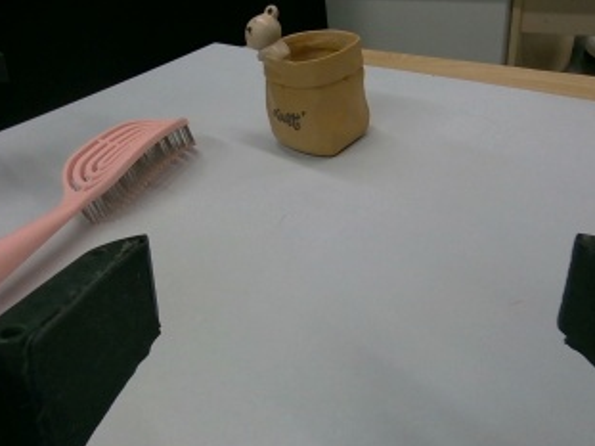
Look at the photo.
Depth of the pink hairbrush at [67, 207] from the viewer (centimetres)? 30.1 cm
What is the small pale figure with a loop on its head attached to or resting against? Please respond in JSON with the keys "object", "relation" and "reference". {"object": "small pale figure", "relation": "on the rim of", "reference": "tan sack-shaped pot"}
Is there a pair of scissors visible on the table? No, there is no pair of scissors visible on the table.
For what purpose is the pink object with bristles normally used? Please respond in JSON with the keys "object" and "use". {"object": "hairbrush", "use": "brushing and detangling hair"}
Find the real distance, not the image one, between the small tan pouch at [316, 89] and the pink hairbrush at [67, 207]. In centimetres, please. 19.5 cm
